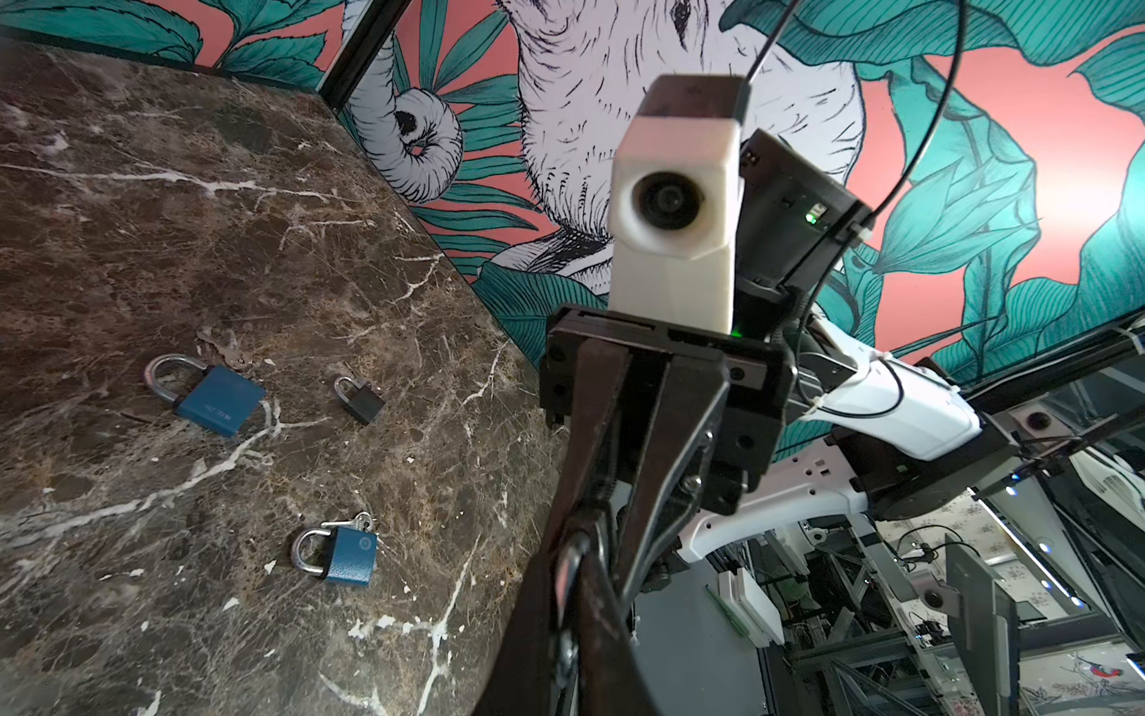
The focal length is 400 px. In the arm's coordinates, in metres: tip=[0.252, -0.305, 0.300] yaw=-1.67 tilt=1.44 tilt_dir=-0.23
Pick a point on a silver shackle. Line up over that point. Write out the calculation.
Silver shackle: at (573, 558)
Going straight down, the gripper lands: below the picture
Offset right in the picture ≈ -0.004 m
Offset up in the picture ≈ 0.000 m
Picture right, in the arm's axes = (cos(yaw), sin(yaw)) = (cos(-1.67), sin(-1.67)) = (-0.099, -0.995)
Picture up, in the arm's axes = (-sin(yaw), cos(yaw)) = (0.995, -0.099)
Move = offset right × picture right + offset up × picture up = -0.004 × (-0.099, -0.995) + 0.000 × (0.995, -0.099) = (0.000, 0.004) m
New position = tip + move = (0.252, -0.305) + (0.000, 0.004) = (0.252, -0.301) m
Length of the move = √(0.000² + 0.004²) = 0.004 m
Lined up to begin with (within 0.02 m)? 0.004 < 0.02, so yes
